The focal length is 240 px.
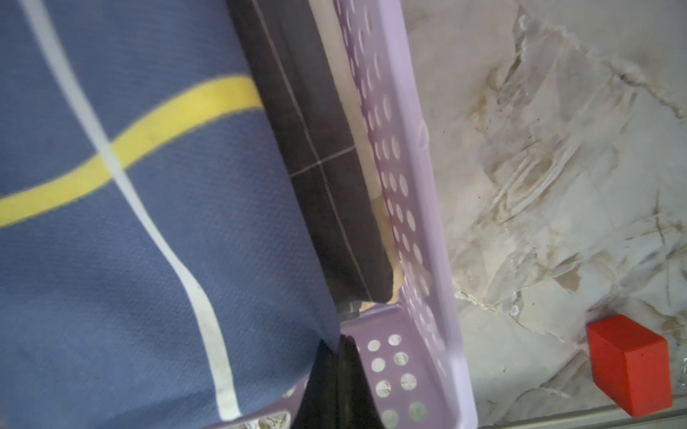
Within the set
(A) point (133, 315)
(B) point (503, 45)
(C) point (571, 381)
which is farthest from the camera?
(C) point (571, 381)

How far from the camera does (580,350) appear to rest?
0.201 m

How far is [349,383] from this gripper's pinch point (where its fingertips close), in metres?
0.027

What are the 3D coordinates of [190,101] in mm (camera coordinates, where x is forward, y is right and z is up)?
(60, -37, 26)

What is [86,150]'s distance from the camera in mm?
70

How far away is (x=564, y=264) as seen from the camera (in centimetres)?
18.5

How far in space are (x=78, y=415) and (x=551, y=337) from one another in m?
0.295

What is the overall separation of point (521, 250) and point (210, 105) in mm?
215

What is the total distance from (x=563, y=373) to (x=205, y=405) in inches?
10.74

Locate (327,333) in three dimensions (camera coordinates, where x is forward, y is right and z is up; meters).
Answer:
(0.086, -0.004, -0.040)

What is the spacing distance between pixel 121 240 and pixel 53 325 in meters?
0.039

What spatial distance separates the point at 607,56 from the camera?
15.6cm

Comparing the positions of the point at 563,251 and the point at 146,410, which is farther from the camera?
the point at 563,251

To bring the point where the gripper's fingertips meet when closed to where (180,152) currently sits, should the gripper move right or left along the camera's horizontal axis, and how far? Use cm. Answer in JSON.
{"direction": "left", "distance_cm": 4.3}

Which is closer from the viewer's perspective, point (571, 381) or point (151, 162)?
point (151, 162)

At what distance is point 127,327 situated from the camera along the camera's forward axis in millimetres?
86

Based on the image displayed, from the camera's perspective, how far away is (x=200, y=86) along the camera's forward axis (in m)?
0.060

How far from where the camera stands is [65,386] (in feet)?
0.294

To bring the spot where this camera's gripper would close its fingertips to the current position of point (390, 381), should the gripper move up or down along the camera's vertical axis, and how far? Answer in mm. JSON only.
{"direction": "down", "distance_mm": 42}

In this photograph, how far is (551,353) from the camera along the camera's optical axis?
200mm

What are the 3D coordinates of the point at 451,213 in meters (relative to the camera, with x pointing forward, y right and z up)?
(0.174, 0.081, 0.000)

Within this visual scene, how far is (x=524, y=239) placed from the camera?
7.08 inches

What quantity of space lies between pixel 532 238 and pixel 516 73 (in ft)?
0.359

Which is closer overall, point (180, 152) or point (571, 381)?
point (180, 152)

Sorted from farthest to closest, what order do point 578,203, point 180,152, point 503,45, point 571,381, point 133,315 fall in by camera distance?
point 571,381 > point 578,203 > point 503,45 > point 133,315 > point 180,152

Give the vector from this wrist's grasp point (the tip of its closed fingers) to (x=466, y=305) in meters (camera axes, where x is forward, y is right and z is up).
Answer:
(0.094, 0.100, -0.017)

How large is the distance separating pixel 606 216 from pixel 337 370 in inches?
8.97
